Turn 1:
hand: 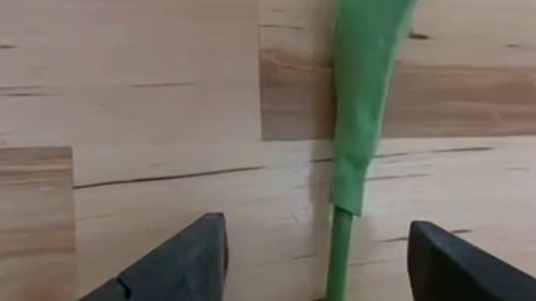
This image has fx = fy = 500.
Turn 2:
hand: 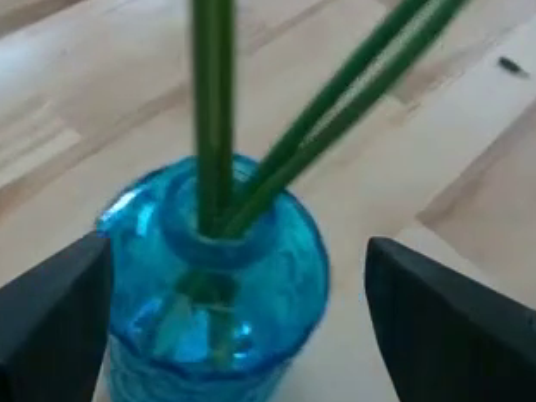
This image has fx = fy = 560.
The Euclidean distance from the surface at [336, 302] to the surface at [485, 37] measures 213 millimetres.
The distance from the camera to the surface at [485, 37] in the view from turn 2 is 357 millimetres.
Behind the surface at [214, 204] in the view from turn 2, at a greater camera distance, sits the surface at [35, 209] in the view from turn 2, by 113 millimetres.
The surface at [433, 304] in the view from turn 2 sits 87 millimetres from the camera.
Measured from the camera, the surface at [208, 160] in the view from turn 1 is 99 millimetres away.
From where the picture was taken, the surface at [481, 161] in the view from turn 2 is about 299 millimetres away.
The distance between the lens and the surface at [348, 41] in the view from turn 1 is 102 millimetres.
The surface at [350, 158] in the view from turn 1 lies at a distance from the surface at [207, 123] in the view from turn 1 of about 29 millimetres.
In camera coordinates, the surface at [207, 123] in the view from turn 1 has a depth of 99 millimetres.
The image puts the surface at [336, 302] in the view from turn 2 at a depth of 239 millimetres.
